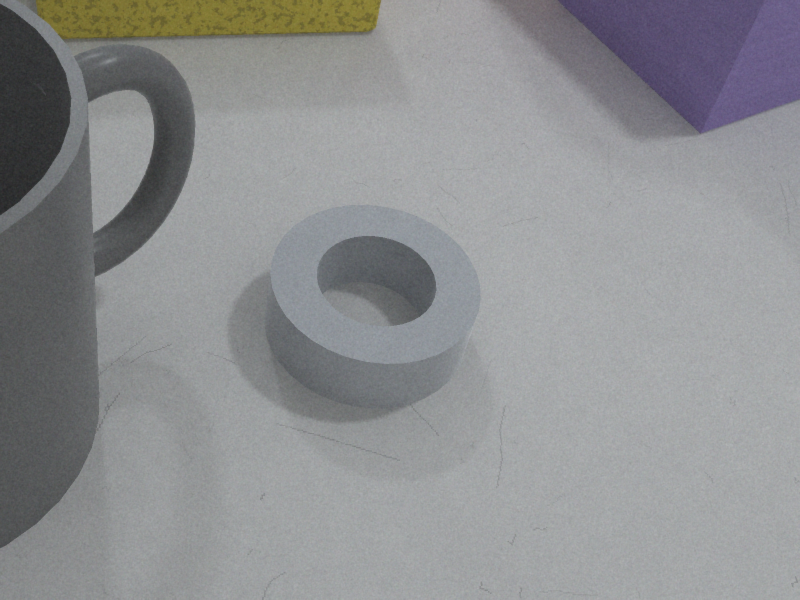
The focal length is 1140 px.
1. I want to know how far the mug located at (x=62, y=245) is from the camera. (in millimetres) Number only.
211
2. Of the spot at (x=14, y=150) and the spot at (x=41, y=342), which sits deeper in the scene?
spot at (x=14, y=150)
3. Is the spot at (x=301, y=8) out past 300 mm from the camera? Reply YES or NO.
YES.
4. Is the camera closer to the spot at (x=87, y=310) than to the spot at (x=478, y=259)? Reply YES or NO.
YES.
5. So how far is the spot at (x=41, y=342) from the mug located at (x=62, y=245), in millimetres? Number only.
21
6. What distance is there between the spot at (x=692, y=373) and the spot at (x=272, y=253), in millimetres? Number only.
125
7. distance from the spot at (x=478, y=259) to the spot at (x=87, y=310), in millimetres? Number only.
134
